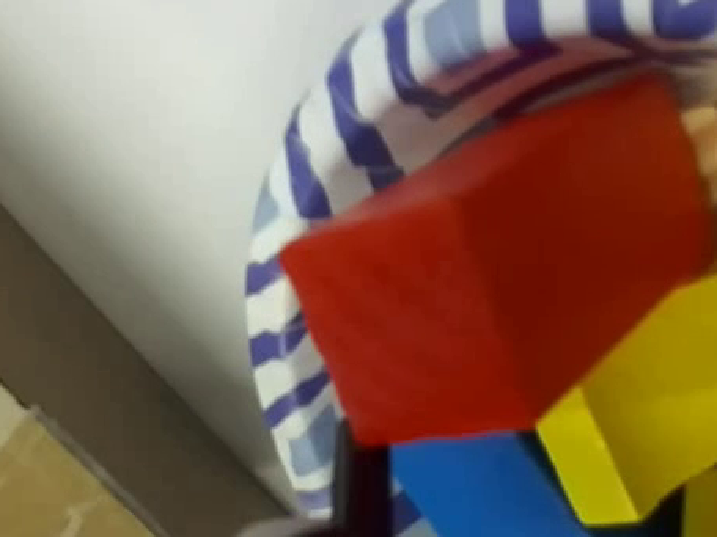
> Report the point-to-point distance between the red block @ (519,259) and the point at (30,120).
7 inches
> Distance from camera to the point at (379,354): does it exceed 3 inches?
yes
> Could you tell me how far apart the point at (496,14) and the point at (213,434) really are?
7 inches
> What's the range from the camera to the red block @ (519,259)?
5 inches
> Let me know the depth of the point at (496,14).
6 inches
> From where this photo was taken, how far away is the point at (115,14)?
10 inches
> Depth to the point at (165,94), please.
10 inches
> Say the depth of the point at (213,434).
11 inches
